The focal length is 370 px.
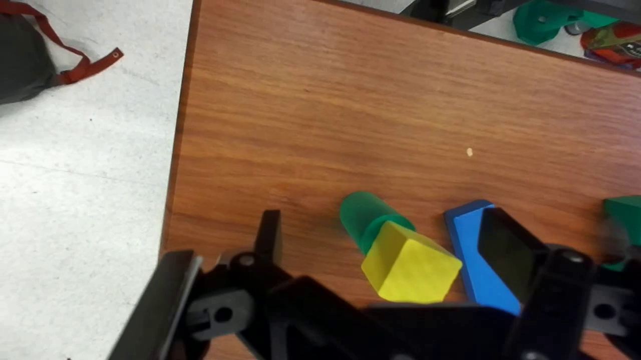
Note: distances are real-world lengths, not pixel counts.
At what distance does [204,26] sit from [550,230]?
0.901 feet

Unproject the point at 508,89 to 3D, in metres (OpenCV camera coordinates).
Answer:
(0.126, -0.062, 0.247)

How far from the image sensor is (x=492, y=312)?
0.310ft

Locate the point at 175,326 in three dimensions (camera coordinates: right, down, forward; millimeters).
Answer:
(-34, 34, 86)

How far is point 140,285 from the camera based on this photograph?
3.301 ft

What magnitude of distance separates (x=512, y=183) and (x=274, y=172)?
0.547 feet

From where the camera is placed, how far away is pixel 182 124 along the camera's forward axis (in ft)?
0.743

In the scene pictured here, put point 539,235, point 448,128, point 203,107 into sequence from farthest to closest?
1. point 539,235
2. point 448,128
3. point 203,107

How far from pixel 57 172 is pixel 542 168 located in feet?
3.504

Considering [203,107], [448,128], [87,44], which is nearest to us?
[203,107]

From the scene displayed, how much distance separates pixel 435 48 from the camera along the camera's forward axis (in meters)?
0.236

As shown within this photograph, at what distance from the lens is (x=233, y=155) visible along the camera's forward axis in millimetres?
233

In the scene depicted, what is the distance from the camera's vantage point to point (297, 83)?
9.05 inches

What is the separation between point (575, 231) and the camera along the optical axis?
272mm

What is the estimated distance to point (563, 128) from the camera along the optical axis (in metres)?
0.257

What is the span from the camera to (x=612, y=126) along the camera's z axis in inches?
10.27

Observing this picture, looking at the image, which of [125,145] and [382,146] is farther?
[125,145]

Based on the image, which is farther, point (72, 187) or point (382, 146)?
point (72, 187)

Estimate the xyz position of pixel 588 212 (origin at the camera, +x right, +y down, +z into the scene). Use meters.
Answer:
(0.197, 0.024, 0.271)

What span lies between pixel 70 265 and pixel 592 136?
1.146 metres

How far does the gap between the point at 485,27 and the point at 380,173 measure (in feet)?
3.043

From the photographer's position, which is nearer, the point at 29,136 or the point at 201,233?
the point at 201,233

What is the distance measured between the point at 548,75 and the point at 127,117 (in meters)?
0.943
